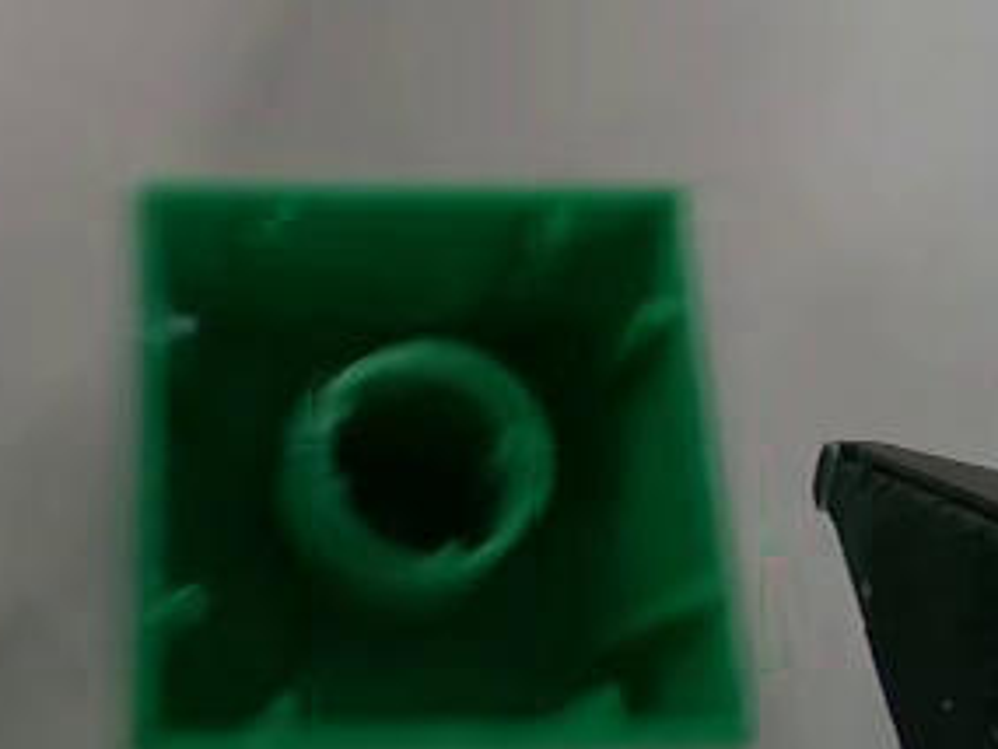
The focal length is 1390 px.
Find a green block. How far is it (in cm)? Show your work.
Position in the image: (456, 369)
Edge pixels: (141, 476), (719, 476)
Apparent size = 719 − 141 = 578 px
Real size ≈ 4.2 cm
Distance = focal length × real size / apparent size = 1390 × 4.2 / 578 = 10.1 cm
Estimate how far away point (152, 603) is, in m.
0.101
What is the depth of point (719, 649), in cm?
9.1
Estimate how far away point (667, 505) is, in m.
0.097
